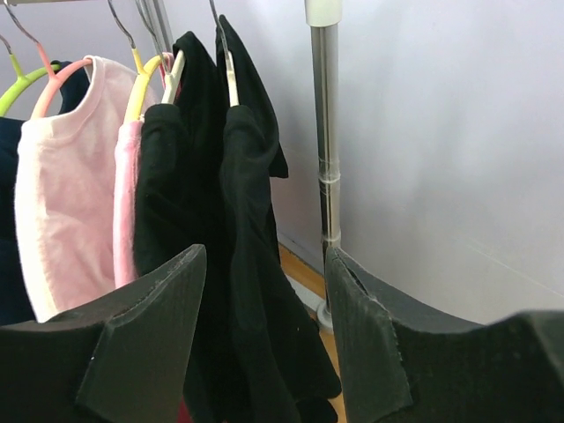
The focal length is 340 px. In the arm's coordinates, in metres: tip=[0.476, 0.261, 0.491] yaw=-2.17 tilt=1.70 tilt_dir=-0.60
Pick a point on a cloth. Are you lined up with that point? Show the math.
Cloth: pixel (16, 310)
Spot straight below the gripper: (279, 374)
Offset right in the image ≈ -0.192 m
Offset up in the image ≈ 0.036 m
Image right, in the arm's axes = (cos(yaw), sin(yaw)) = (cos(-2.17), sin(-2.17)) = (-0.564, -0.826)
Image up, in the arm's axes = (-sin(yaw), cos(yaw)) = (0.826, -0.564)
Move = offset right × image right + offset up × image up = -0.192 × (-0.564, -0.826) + 0.036 × (0.826, -0.564) = (0.138, 0.138) m
New position = tip + move = (0.476, 0.261) + (0.138, 0.138) = (0.614, 0.399) m
Distance to move = √(0.138² + 0.138²) = 0.195 m
Lined up (within 0.02 m)? 0.195 ≥ 0.02, so no
